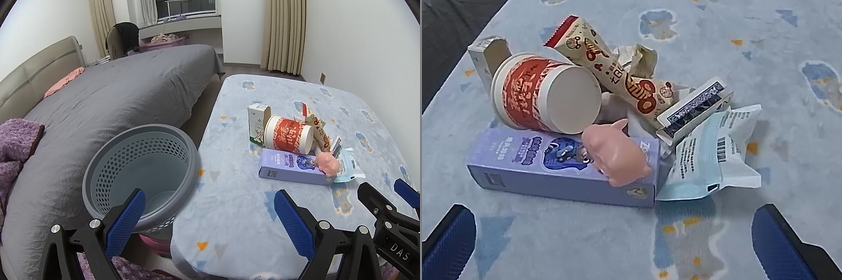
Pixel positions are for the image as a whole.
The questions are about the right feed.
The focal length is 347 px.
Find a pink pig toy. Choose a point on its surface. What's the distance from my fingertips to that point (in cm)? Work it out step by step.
Where the fingertips would meet: at (617, 217), depth ≈ 12.9 cm
Pink pig toy: at (615, 154), depth ≈ 22.1 cm
Ahead = object depth − fingertip depth = 22.1 − 12.9 = 9.2 cm
Right of the fingertips ≈ -0.1 cm
Down from the fingertips ≈ -1.6 cm
Total distance = √(ahead² + right² + down²) = √(9.2² + (-0.1)² + (-1.6)²) = 9.3 cm
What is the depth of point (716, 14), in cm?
46.1
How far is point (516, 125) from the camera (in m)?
0.298
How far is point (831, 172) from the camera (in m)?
0.255
